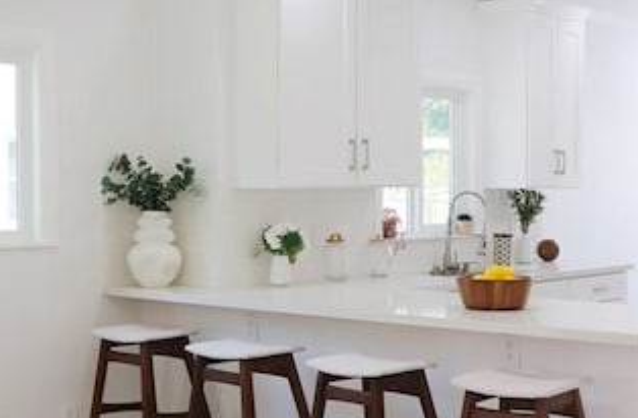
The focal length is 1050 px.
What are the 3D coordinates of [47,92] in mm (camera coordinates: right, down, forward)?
(-1225, -527, 4727)

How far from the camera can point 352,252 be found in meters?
5.63

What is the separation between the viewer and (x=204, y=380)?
13.9ft

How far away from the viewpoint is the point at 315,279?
17.8 ft

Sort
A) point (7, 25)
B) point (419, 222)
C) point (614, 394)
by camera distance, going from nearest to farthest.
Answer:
point (614, 394) < point (7, 25) < point (419, 222)

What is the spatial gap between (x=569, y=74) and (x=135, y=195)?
3000 mm

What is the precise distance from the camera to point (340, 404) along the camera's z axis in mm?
4328

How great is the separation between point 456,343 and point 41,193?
1.99 metres

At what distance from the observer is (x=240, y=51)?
4.85m

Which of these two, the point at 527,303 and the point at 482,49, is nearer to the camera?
the point at 527,303

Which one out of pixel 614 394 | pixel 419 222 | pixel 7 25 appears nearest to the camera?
pixel 614 394

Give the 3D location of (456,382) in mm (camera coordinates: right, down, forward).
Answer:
(449, 571, 3464)

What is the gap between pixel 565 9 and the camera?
6.44m

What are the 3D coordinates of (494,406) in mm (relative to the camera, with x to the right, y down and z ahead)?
(650, 734, 3909)

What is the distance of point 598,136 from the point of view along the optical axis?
738 centimetres

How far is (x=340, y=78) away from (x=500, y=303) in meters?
1.58

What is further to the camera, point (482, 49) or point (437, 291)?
point (482, 49)

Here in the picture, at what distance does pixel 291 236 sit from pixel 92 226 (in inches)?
37.0

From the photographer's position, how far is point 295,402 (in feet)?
14.1

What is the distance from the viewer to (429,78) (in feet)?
20.1

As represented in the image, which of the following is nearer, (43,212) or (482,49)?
(43,212)

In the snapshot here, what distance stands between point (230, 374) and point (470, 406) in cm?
113

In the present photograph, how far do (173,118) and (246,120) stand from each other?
0.43 metres
